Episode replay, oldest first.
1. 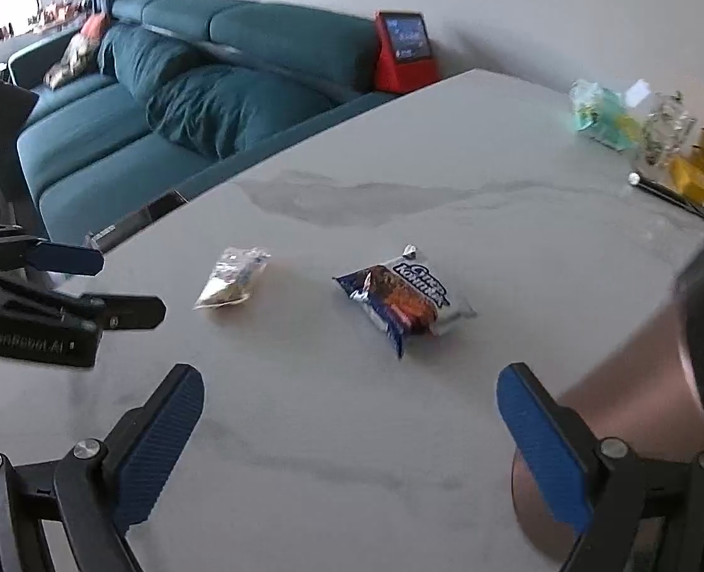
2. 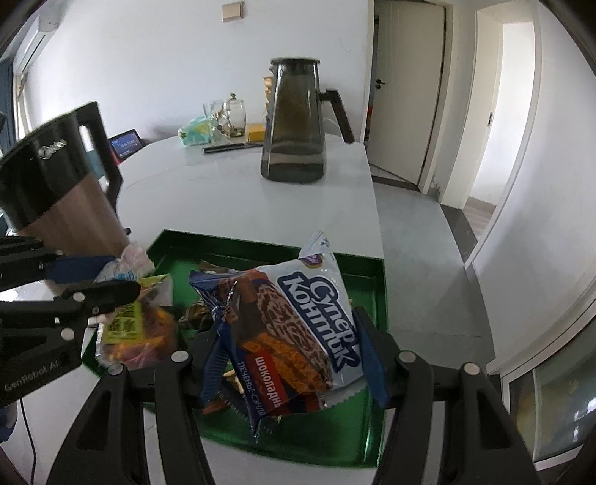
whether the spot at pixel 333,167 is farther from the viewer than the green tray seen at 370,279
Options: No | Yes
Yes
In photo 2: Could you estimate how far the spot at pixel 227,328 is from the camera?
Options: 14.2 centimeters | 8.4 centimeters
8.4 centimeters
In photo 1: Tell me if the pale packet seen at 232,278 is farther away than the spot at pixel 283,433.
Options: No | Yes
Yes
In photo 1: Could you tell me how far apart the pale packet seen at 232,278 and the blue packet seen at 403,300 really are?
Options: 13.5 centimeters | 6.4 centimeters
13.5 centimeters
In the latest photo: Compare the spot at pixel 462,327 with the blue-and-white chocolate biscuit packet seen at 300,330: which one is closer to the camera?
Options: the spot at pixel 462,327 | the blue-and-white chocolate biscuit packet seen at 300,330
the blue-and-white chocolate biscuit packet seen at 300,330
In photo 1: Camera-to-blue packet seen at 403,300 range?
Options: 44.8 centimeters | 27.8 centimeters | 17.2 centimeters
27.8 centimeters
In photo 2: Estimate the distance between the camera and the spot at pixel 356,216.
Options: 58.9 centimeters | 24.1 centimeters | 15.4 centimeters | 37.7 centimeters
37.7 centimeters
